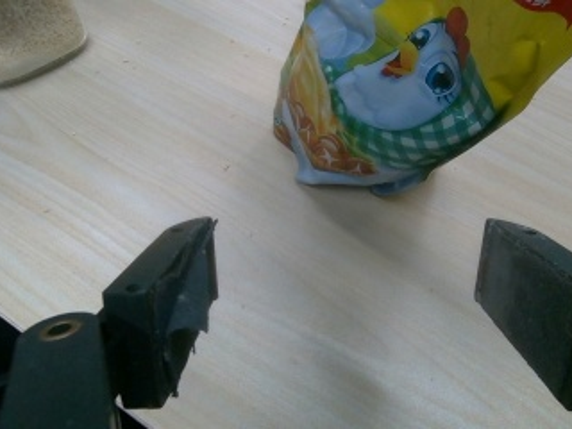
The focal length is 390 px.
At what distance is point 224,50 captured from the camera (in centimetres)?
24.3

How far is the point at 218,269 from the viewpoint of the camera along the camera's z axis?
0.16 meters

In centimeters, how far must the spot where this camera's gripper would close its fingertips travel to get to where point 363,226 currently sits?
6.7

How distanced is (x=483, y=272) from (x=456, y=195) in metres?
0.10

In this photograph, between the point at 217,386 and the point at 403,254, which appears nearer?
the point at 217,386

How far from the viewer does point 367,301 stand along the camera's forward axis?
15.6 centimetres

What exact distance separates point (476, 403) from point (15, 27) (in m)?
0.28

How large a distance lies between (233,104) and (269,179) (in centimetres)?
5.6

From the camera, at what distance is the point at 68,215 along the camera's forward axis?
0.17 meters

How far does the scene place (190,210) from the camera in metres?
0.18

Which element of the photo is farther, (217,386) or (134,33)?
(134,33)

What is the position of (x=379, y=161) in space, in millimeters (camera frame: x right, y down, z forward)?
(36, -20, 147)

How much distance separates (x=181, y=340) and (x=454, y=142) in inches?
3.93

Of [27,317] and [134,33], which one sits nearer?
[27,317]

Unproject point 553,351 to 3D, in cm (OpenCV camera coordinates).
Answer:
(5.2, 2.7, 7.2)

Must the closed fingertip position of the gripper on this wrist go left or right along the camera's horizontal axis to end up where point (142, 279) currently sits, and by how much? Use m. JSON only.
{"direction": "left", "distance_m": 0.041}

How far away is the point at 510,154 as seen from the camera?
0.21m

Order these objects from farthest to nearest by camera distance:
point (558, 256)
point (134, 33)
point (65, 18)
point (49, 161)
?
point (134, 33) → point (65, 18) → point (49, 161) → point (558, 256)

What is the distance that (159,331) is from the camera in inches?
2.66

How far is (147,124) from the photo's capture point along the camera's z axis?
0.20 meters

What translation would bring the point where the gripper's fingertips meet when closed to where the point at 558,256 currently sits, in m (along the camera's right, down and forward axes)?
(0.039, 0.002, -0.036)

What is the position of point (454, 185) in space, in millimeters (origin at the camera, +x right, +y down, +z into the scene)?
(86, -15, 193)

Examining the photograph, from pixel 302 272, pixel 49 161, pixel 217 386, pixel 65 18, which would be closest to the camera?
pixel 217 386

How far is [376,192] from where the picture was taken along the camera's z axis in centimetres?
18.3

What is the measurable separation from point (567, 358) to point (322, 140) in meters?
0.11

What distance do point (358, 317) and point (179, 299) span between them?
9.4 cm

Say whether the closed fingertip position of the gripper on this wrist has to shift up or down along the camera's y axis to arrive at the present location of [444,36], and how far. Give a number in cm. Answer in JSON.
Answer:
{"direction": "up", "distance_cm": 6.0}
